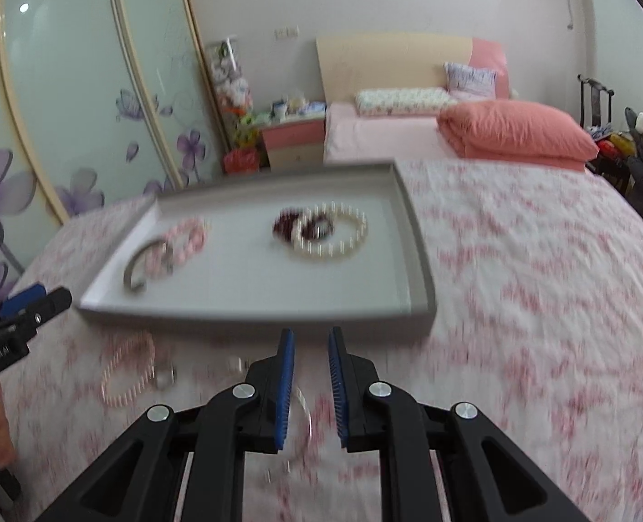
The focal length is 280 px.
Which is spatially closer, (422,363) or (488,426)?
(488,426)

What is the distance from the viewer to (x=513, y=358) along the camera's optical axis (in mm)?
142

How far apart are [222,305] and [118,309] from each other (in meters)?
0.088

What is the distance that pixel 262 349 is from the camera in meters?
0.180

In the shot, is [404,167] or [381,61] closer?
[404,167]

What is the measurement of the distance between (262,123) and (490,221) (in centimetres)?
189.6

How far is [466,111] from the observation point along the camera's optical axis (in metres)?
0.916

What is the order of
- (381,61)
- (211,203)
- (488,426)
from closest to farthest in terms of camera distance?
(488,426)
(211,203)
(381,61)

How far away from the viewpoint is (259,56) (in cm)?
167.6

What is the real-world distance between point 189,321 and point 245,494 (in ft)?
0.374

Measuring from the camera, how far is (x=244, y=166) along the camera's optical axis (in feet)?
6.047

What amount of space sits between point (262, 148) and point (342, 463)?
83.79 inches

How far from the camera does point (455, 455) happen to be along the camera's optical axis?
5.4 centimetres

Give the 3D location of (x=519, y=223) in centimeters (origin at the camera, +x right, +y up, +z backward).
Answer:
(20.5, 3.9, -23.6)

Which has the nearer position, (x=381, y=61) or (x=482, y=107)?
(x=482, y=107)

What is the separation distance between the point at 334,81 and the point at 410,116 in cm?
66.3

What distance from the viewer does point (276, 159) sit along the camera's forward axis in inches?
75.53

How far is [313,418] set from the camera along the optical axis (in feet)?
0.461

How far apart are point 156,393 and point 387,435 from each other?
174 millimetres

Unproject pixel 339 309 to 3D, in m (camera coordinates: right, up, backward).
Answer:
(0.013, -0.034, -0.195)

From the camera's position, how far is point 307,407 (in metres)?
0.146

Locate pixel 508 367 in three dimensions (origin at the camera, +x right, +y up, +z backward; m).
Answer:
(0.118, -0.066, -0.139)

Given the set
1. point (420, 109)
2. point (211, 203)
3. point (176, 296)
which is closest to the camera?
point (176, 296)
